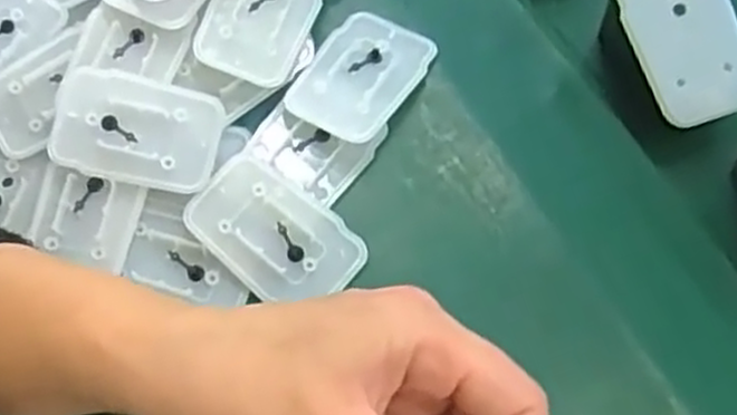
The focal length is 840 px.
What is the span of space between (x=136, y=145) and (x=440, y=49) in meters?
0.140

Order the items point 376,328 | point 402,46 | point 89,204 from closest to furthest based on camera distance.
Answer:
point 376,328, point 89,204, point 402,46

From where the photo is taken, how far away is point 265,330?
0.224 m

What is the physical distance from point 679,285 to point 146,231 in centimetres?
21.6

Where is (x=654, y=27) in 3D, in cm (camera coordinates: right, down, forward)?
(11.4, -7.3, 35.7)

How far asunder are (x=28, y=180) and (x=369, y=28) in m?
0.164

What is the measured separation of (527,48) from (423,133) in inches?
2.34

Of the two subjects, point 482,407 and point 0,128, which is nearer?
point 482,407

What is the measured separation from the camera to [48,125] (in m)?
0.347

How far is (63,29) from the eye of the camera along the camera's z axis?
1.181ft

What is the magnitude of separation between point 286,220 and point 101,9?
0.126 meters

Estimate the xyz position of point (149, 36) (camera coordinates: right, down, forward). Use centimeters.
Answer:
(-9.5, -7.5, 35.3)

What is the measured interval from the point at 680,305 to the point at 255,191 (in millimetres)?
175

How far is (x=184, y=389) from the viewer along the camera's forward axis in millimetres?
220

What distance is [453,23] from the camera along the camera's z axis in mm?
382

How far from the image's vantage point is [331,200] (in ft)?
1.144

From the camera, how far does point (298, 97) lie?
356mm

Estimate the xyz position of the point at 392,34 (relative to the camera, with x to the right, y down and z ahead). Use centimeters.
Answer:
(1.0, -7.7, 37.4)

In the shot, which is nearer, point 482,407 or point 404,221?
point 482,407

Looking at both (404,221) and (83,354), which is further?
(404,221)

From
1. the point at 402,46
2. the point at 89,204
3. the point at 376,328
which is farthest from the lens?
the point at 402,46

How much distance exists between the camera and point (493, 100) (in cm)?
36.8

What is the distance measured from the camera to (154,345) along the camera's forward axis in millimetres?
224
